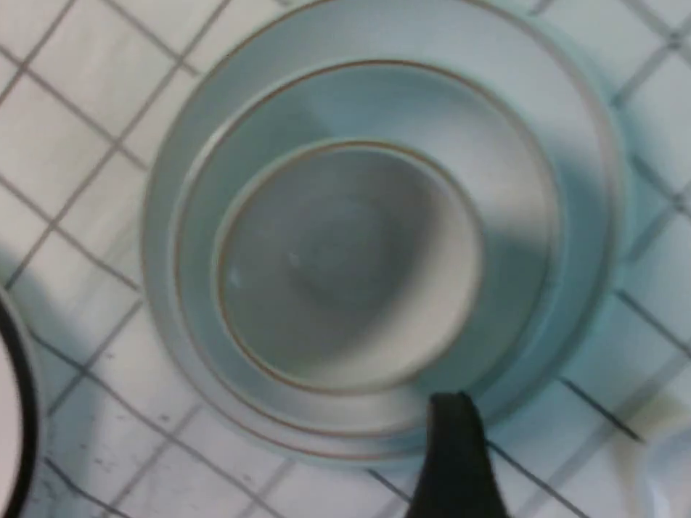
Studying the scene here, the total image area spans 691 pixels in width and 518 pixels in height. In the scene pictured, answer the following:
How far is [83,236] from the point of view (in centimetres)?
26.2

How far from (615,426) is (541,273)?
0.243ft

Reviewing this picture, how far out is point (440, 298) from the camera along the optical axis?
0.247m

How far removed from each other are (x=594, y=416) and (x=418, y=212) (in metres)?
0.109

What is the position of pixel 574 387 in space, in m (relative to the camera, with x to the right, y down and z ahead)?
(0.090, 0.051, 0.257)

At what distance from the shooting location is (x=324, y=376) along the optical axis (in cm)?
25.5

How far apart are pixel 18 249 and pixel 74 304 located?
31 millimetres

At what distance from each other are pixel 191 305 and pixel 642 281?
17.1cm

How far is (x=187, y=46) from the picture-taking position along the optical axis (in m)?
0.244

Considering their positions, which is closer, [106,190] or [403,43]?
[403,43]

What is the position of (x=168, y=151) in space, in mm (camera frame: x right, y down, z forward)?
(-63, -38, 236)

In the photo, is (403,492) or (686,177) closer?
(686,177)

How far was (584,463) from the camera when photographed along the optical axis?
0.863ft

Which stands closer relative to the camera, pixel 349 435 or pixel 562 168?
pixel 562 168

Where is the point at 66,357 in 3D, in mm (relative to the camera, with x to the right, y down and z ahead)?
(-114, 40, 272)

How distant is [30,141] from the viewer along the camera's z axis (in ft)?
0.846

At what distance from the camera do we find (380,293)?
249 mm

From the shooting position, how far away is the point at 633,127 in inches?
9.24

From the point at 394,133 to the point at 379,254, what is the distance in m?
0.045

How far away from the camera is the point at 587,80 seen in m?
0.215

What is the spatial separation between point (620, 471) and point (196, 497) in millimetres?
175
